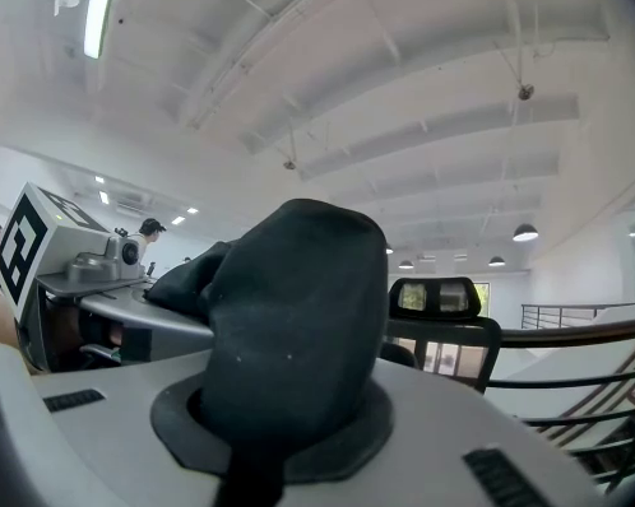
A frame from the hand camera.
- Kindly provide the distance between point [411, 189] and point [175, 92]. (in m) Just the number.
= 4.82
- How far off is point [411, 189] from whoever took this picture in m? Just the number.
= 4.21
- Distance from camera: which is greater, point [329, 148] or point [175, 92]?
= point [329, 148]
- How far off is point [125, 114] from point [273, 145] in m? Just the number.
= 2.54
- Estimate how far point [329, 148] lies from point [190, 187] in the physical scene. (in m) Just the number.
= 2.70
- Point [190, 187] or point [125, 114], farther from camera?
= point [190, 187]
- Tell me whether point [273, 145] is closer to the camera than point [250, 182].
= Yes
